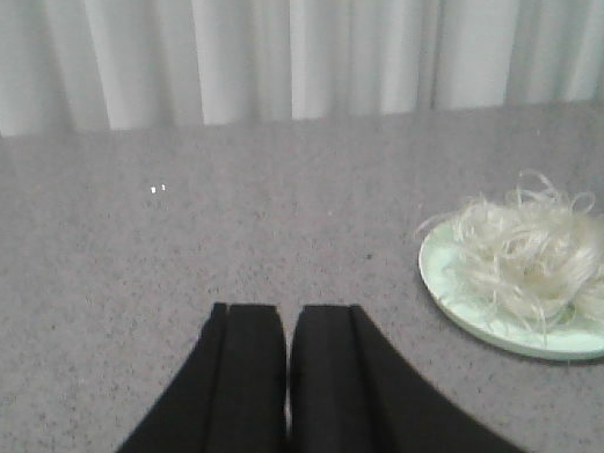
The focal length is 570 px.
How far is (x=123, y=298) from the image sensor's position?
492 millimetres

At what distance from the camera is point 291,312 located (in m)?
0.468

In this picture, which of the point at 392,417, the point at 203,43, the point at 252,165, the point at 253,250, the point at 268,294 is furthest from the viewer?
the point at 203,43

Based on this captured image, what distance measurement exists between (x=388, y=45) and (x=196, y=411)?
2.456ft

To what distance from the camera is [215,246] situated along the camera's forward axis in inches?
21.66

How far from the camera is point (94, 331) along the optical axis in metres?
0.459

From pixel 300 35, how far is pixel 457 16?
0.215 metres

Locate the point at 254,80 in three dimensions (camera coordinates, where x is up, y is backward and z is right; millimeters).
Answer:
(205, -791, -67)

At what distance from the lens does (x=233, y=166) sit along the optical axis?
0.690 meters

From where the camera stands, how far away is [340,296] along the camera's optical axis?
1.582 ft

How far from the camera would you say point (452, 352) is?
16.76 inches

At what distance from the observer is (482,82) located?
2.624 feet

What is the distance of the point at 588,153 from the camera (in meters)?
0.677

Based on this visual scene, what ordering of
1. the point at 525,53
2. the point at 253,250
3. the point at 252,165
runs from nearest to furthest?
the point at 253,250 → the point at 252,165 → the point at 525,53

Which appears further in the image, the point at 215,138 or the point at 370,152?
the point at 215,138

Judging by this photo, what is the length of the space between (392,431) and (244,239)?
1.602 ft

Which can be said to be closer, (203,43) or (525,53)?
(203,43)

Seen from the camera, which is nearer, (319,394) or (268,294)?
(319,394)

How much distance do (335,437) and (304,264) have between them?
44.0 centimetres

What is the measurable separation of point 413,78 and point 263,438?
77.2 cm

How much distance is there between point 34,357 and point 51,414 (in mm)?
62

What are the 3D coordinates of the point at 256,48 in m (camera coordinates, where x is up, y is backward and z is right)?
(0.242, -0.766, -0.061)

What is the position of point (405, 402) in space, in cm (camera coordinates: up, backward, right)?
(-2.5, -8.1, 1.4)
